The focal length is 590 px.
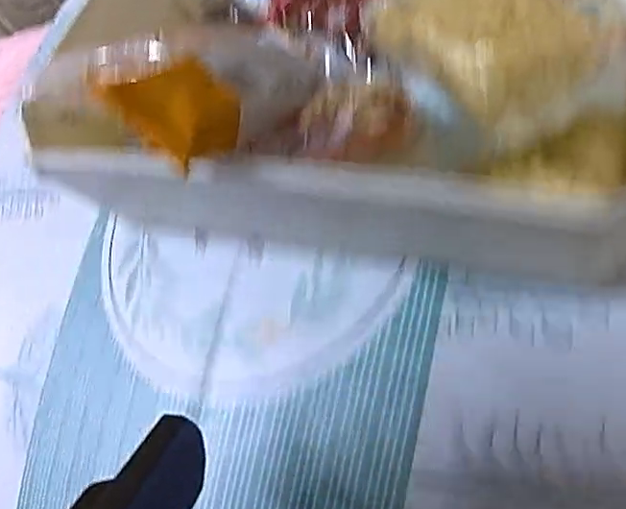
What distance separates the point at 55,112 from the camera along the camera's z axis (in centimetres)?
28.2

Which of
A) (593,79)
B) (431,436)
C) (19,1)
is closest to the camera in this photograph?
(593,79)

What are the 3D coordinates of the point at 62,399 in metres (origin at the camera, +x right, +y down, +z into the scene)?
(-0.151, 0.083, 0.319)

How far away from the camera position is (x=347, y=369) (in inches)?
10.06

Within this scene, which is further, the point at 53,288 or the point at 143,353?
the point at 53,288

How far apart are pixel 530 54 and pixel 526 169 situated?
1.80 inches

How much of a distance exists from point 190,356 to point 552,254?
0.184m

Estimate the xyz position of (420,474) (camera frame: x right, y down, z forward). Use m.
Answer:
(0.041, 0.090, 0.224)

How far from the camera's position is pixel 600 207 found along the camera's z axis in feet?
0.492

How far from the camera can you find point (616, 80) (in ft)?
0.610

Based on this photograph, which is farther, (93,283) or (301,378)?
(93,283)

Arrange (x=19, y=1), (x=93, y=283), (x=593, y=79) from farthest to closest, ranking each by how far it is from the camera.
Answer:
1. (x=19, y=1)
2. (x=93, y=283)
3. (x=593, y=79)

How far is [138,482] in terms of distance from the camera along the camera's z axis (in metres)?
0.094

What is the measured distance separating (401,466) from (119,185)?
0.176 meters

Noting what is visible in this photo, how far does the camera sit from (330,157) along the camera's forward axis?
8.10 inches

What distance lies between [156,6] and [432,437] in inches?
12.44

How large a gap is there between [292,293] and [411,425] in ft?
0.284

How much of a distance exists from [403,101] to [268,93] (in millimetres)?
56

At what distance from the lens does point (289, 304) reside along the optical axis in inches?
11.02

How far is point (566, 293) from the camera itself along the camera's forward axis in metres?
0.228

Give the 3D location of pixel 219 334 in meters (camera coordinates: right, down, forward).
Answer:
(-0.047, 0.039, 0.290)

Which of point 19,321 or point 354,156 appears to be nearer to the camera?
point 354,156

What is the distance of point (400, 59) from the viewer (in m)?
0.219
